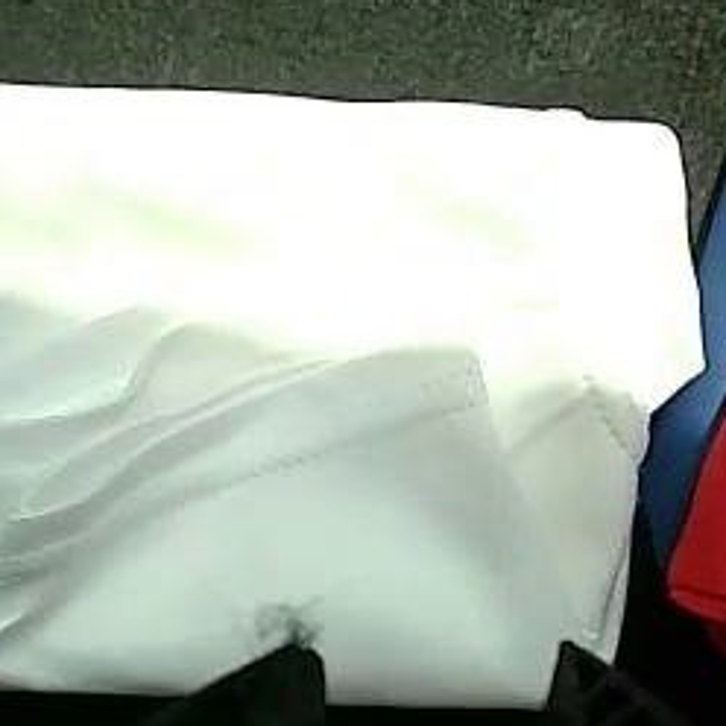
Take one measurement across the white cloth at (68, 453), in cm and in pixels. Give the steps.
True size ≈ 12.1 cm
Edge pixels: (68, 89), (68, 689)
Apparent size = 689 - 89 = 600 px
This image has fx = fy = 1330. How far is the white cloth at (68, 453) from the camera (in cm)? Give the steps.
Depth = focal length · true size / apparent size = 1330 · 12.1 / 600 = 26.8 cm
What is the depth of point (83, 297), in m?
0.252
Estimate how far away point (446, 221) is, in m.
0.271
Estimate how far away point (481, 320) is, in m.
0.261
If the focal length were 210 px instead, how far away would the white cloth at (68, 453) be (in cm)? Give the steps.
Depth = focal length · true size / apparent size = 210 · 12.1 / 600 = 4.2 cm
